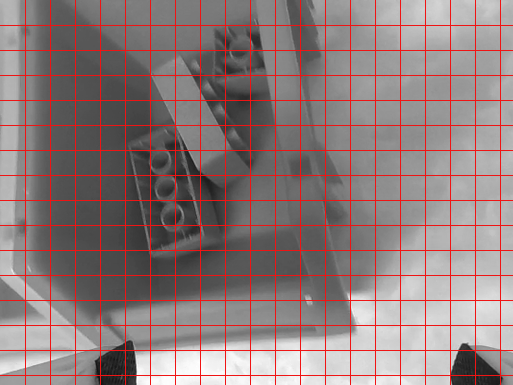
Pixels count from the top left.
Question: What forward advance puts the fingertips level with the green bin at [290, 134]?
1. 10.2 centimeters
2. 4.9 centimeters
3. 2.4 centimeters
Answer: 2. 4.9 centimeters

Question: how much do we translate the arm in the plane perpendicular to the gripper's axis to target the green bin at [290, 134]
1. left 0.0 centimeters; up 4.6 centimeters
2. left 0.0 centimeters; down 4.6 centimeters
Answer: 1. left 0.0 centimeters; up 4.6 centimeters

